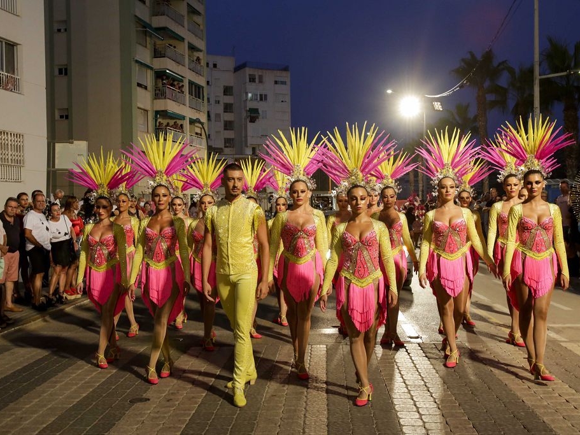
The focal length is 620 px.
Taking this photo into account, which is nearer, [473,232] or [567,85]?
[473,232]

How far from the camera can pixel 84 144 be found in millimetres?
18998

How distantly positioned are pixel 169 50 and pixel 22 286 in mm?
32243

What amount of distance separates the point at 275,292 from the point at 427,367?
6312 mm

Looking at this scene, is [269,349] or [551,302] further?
[551,302]

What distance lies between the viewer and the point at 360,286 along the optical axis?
611cm

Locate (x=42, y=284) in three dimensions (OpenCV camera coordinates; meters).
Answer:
(-5.73, 1.55, 14.30)

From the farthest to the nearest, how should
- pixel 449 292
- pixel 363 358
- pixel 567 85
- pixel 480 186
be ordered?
pixel 480 186
pixel 567 85
pixel 449 292
pixel 363 358

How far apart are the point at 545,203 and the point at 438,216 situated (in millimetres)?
1264

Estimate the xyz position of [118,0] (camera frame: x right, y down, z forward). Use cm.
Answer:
(-1045, -1325, 3768)

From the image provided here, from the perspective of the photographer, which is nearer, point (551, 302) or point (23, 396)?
point (23, 396)

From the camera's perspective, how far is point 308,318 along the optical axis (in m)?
6.98

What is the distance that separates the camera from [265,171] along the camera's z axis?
12784 mm

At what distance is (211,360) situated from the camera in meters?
7.68

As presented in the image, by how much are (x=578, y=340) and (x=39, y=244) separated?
9259 millimetres

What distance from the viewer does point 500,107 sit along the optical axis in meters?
41.4

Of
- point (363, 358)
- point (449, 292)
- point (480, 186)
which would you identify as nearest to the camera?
point (363, 358)

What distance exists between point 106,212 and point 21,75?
596 inches

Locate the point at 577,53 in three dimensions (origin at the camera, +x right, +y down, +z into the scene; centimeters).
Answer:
(1445, -825, 3131)

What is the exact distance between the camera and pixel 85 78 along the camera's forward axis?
3744 centimetres

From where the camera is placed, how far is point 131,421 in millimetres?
5513

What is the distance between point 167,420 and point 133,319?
415 centimetres

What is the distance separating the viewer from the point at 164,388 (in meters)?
6.56
